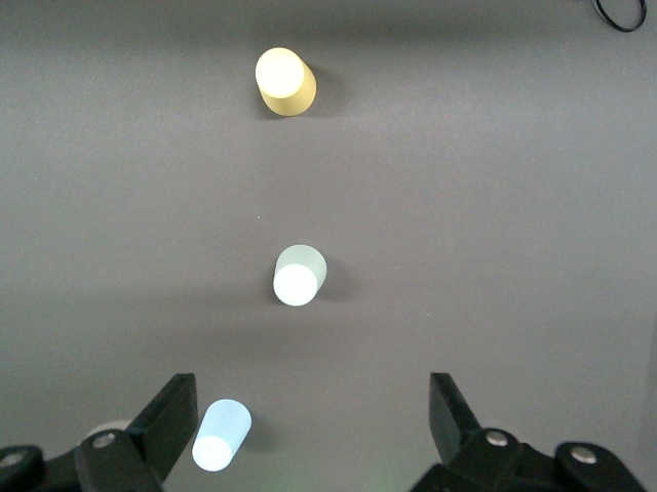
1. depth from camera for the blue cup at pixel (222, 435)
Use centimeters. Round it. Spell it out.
Fifty-seven centimetres
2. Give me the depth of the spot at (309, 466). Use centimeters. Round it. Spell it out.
Sixty-six centimetres
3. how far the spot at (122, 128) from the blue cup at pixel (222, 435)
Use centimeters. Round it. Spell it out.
Forty-six centimetres
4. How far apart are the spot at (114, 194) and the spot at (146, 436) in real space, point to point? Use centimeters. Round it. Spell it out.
Fifty-five centimetres
